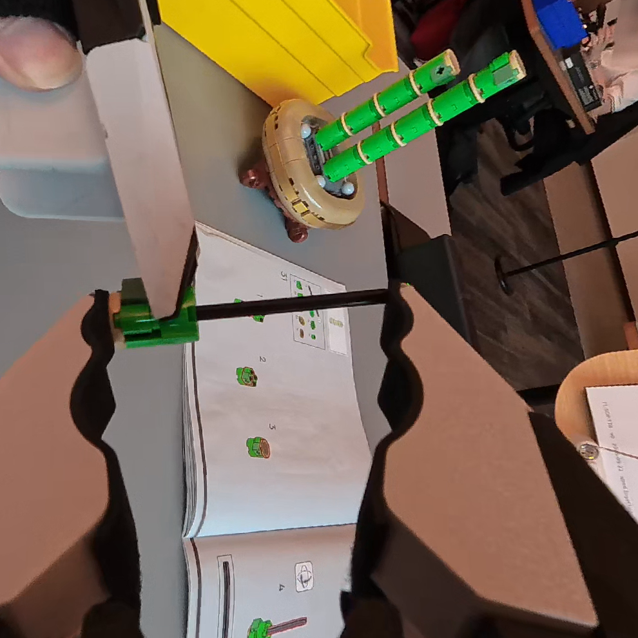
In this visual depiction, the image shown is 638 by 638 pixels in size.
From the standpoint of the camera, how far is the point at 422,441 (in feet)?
0.282

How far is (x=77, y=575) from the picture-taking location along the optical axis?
63 mm

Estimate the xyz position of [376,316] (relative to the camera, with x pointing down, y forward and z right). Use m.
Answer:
(-0.001, 0.498, 0.049)

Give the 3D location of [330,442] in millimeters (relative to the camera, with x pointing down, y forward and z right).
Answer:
(90, 380, 5)

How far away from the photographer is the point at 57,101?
4.84 inches

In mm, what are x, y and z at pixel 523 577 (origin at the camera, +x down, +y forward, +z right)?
(32, 67, 24)

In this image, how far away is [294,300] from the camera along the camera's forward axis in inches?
5.68

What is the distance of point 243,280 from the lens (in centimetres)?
35.8

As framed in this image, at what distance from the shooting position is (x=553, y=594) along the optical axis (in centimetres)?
6.6

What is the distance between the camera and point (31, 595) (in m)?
0.058

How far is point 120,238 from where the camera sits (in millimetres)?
285

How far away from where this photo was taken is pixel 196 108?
36.9 centimetres
